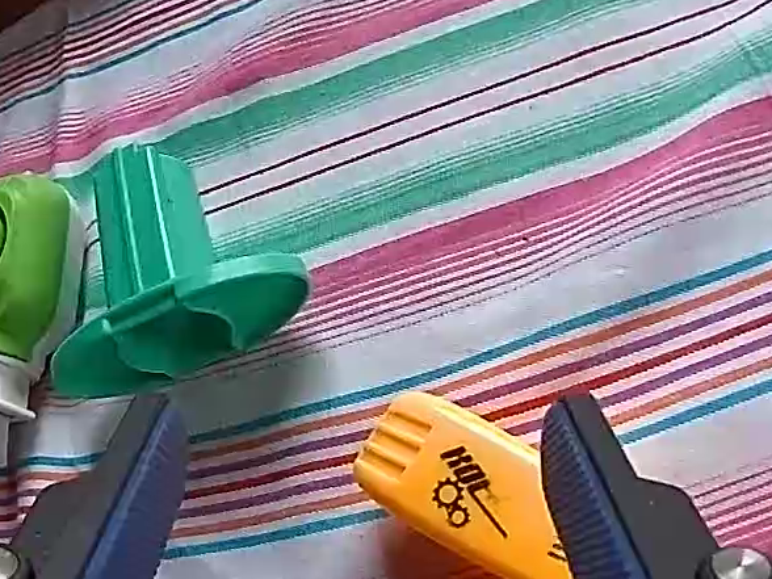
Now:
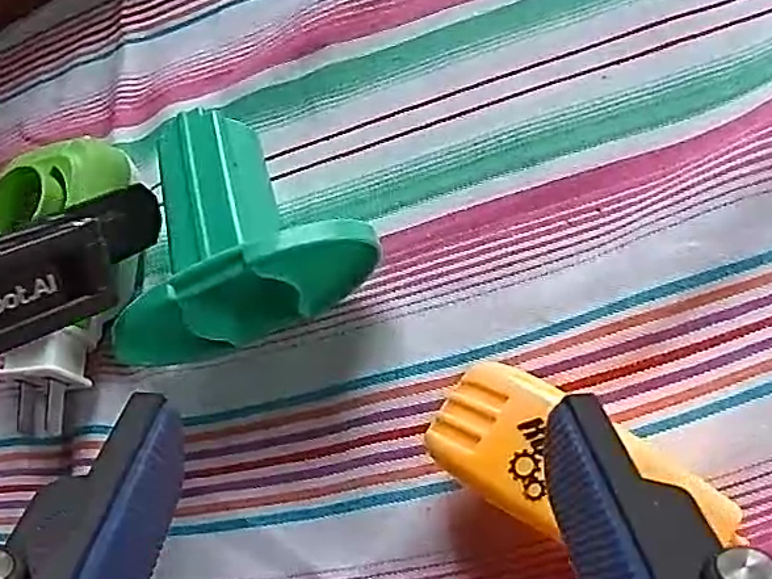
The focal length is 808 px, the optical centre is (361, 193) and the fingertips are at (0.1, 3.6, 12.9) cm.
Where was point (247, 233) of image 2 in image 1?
[180, 267]
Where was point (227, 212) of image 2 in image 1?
[160, 246]
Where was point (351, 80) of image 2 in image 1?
[283, 114]
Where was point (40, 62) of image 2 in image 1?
out of view
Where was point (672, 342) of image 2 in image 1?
[596, 369]
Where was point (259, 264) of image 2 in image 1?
[190, 298]
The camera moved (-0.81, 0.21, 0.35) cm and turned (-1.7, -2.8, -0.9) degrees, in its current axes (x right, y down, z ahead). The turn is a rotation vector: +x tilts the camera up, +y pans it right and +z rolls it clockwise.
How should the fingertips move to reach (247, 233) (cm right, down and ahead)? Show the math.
Same point in image 1: (180, 267)
Lens distortion: too large to triangulate
Estimated depth ~ 19.8 cm
Right of the camera = (x - centre x) * depth / focal length = (247 - 361) * 19.8 / 808 = -2.8 cm
Down from the camera = (y - centre y) * depth / focal length = (233 - 193) * 19.8 / 808 = 1.0 cm
From the fingertips = (right, down, depth) - fingertips = (-2.8, 1.0, 19.8) - (0.1, 3.6, 12.9) = (-2.9, -2.6, 6.9) cm
Is that point where the fingertips would close? no
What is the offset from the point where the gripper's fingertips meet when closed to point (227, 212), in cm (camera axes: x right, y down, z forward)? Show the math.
Same point in image 1: (160, 246)
Lens distortion: too large to triangulate
Estimated depth ~ 20.0 cm
Right of the camera = (x - centre x) * depth / focal length = (227 - 361) * 20.0 / 808 = -3.3 cm
Down from the camera = (y - centre y) * depth / focal length = (212 - 193) * 20.0 / 808 = 0.5 cm
From the fingertips = (right, down, depth) - fingertips = (-3.3, 0.5, 20.0) - (0.1, 3.6, 12.9) = (-3.4, -3.1, 7.1) cm
Is that point where the fingertips would close? no
